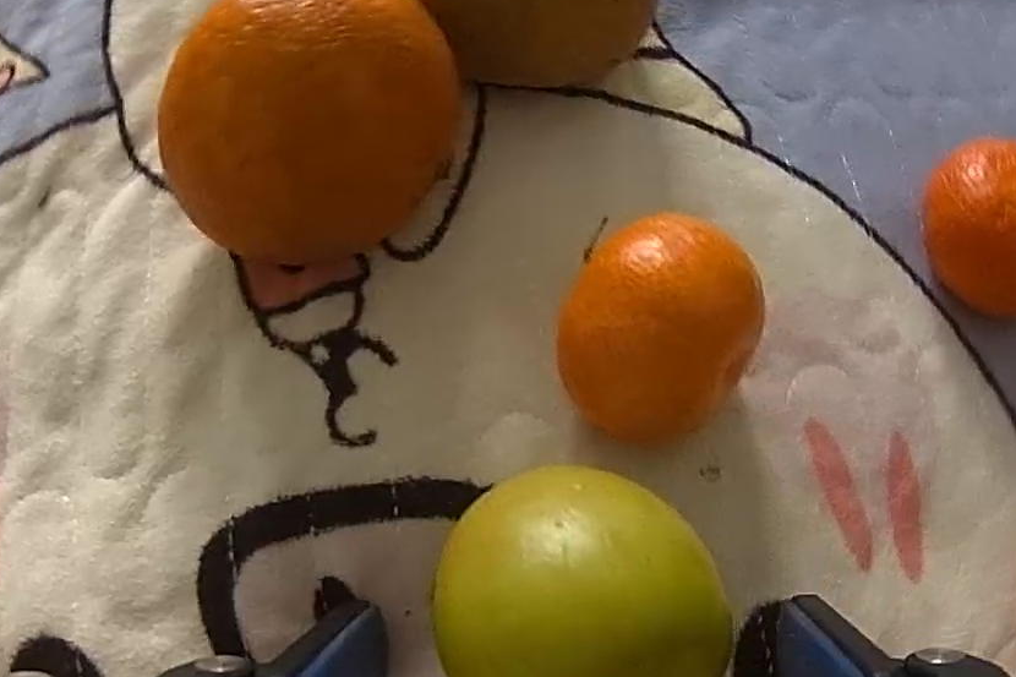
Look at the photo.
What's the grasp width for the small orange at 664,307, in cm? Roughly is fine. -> 3 cm
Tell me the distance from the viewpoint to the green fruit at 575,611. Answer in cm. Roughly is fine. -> 12 cm
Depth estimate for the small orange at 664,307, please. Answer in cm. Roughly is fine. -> 15 cm
